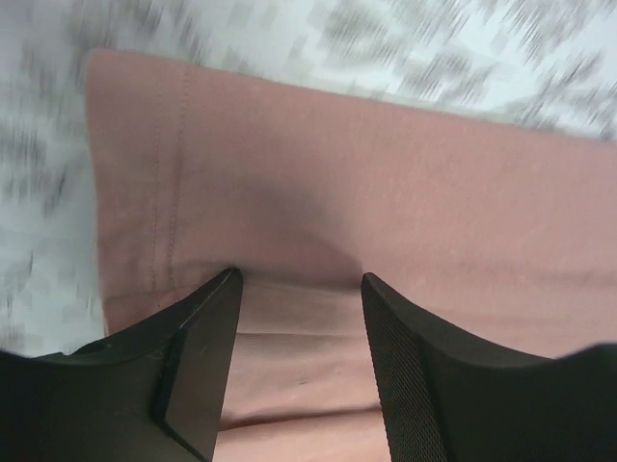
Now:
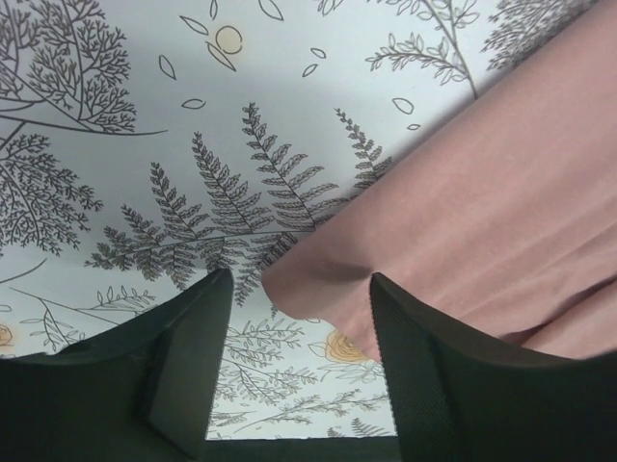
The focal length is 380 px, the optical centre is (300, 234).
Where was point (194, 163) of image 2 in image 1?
out of view
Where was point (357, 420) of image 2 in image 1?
out of view
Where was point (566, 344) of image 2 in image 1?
out of view
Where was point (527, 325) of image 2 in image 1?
out of view
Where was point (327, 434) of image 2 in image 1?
out of view
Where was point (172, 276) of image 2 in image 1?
out of view
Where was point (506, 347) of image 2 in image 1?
on the gripper
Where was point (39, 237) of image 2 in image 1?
out of view
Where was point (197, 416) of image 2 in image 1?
on the gripper
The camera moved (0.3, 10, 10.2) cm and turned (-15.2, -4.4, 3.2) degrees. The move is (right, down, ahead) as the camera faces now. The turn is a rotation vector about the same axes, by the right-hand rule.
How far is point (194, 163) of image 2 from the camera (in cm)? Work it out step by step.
In image 1: out of view, so can't triangulate
Depth by eye ≈ 12.6 cm
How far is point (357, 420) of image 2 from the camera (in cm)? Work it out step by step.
In image 1: out of view, so can't triangulate
Depth by eye ≈ 26.5 cm
